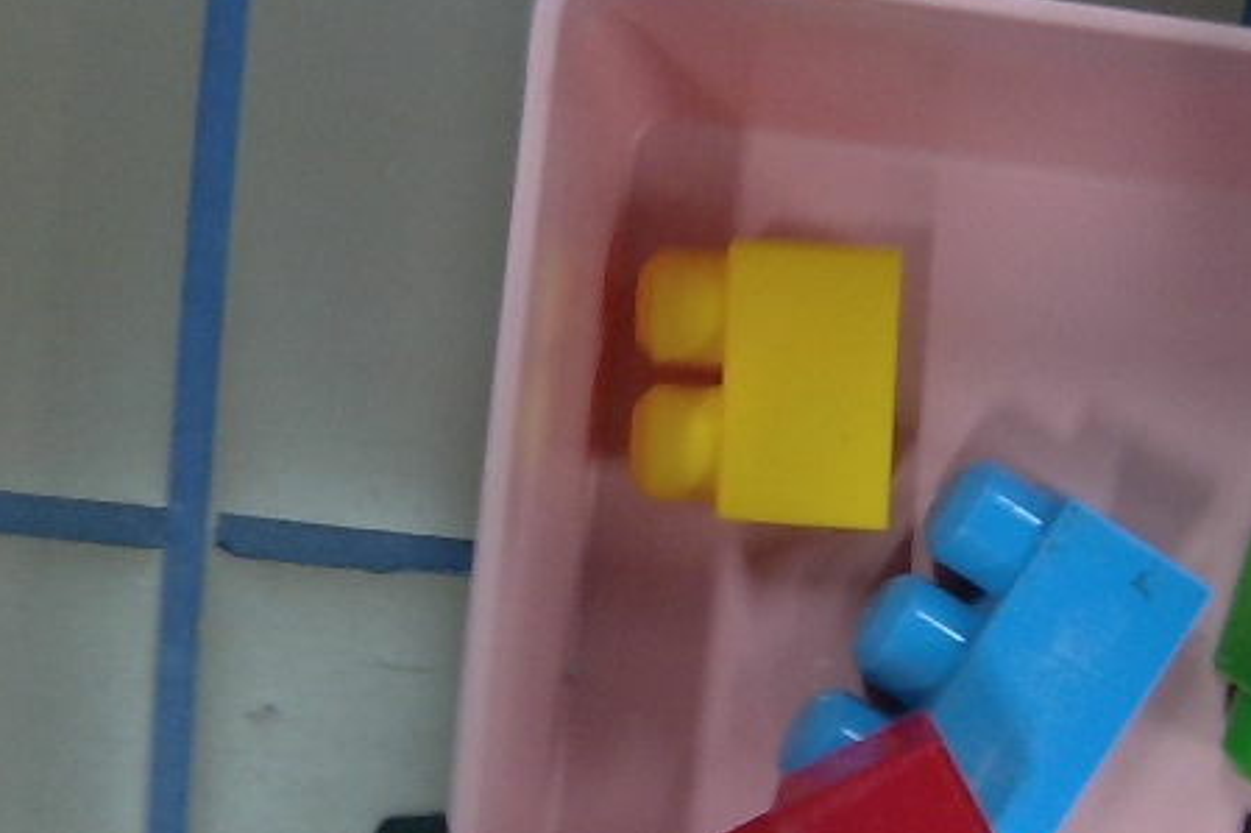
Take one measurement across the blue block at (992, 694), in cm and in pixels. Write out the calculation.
Real size: about 5.9 cm
Opposite edges: (871, 614), (1099, 764)
Apparent size = sqrt((1099 - 871)^2 + (764 - 614)^2) = 273 px
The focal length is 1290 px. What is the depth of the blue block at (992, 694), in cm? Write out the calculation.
Depth = focal length * real size / apparent size = 1290 * 5.9 / 273 = 27.9 cm
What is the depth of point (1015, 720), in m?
0.28
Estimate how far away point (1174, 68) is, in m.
0.23
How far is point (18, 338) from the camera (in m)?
0.31
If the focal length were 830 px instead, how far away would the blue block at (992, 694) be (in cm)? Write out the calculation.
Depth = focal length * real size / apparent size = 830 * 5.9 / 273 = 17.9 cm
